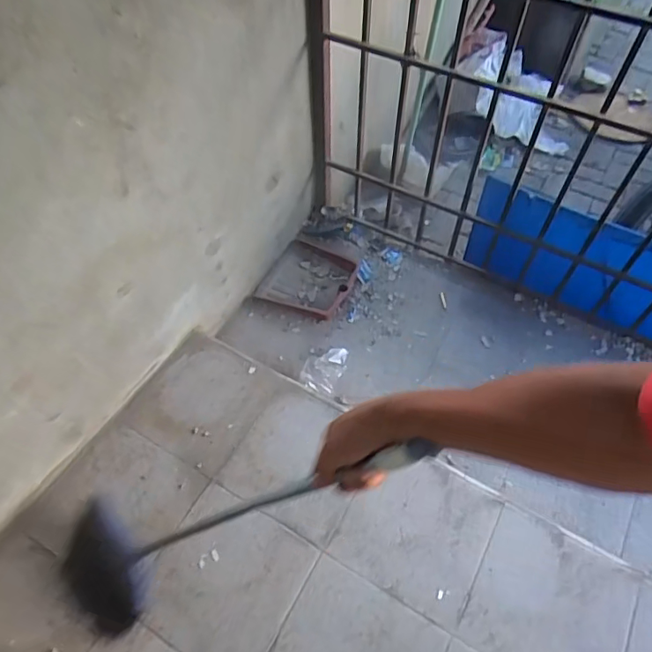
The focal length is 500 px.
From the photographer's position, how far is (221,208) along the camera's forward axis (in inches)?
50.51

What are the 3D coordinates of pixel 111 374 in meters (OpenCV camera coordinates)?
(-0.494, 0.111, 1.162)

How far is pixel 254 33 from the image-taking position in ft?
3.510

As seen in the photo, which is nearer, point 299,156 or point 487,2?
point 299,156

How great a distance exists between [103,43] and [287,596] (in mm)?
1056

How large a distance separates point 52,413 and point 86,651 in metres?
0.465

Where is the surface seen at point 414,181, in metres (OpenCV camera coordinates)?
(0.346, -0.567, 1.973)

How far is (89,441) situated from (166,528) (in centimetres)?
28.3

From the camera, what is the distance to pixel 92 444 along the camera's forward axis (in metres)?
1.195

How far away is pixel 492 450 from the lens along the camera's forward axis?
0.411 metres

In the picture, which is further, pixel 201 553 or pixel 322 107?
pixel 322 107

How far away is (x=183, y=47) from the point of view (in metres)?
0.913

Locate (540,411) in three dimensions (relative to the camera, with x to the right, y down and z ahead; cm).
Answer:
(15.5, 6.2, 36.5)

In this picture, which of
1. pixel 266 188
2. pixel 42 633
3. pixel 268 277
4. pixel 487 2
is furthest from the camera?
pixel 487 2

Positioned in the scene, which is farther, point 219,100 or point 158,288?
point 158,288

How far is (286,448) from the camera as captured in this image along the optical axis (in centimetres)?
120.2

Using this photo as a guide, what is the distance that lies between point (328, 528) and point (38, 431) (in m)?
0.642

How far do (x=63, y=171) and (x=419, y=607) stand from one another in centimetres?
104.8

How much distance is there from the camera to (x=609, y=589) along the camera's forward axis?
41.49 inches

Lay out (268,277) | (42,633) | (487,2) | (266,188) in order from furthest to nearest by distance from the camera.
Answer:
(487,2) → (268,277) → (266,188) → (42,633)

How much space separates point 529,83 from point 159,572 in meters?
2.548

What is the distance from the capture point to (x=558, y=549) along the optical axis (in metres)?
1.087

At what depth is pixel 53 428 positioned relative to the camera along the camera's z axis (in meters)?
1.072
